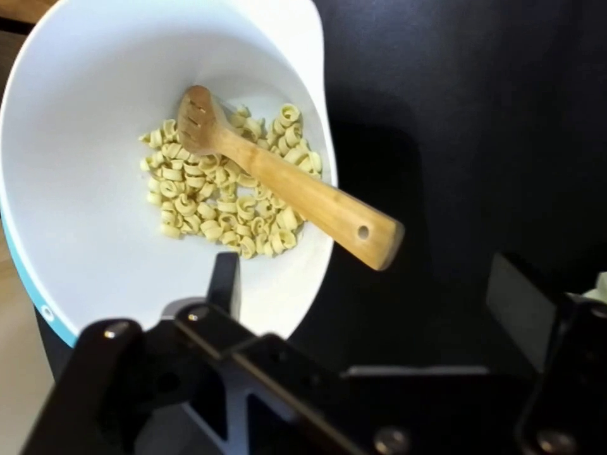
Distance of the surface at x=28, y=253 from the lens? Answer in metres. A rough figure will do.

I'd estimate 0.38 metres.

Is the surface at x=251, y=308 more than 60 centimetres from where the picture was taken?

no

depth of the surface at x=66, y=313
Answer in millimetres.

380 millimetres.

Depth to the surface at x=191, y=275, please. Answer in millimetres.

Close to 458 millimetres.

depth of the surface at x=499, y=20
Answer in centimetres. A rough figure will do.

37 centimetres, roughly.

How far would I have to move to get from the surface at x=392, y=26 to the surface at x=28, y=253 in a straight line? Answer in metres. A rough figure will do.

Best guess: 0.36 metres.

